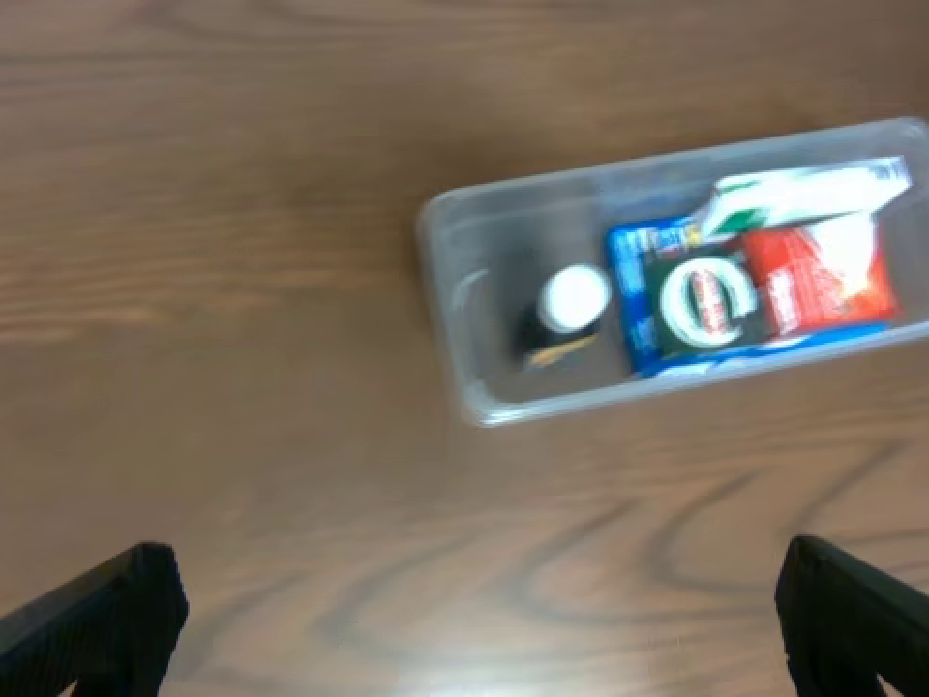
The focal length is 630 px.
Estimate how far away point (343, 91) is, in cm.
48.1
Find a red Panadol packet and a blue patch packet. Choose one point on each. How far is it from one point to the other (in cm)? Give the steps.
Red Panadol packet: at (815, 262), depth ≈ 38.9 cm
Blue patch packet: at (647, 241), depth ≈ 42.5 cm
Offset in the image plane ≈ 9.7 cm
Depth offset = 42.5 − 38.9 = 3.6 cm
Straight-line distance = √(offset in the image plane² + depth offset²) = √(9.7² + 3.6²) = 10.3 cm
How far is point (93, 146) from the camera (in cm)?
46.1
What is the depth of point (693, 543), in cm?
41.0
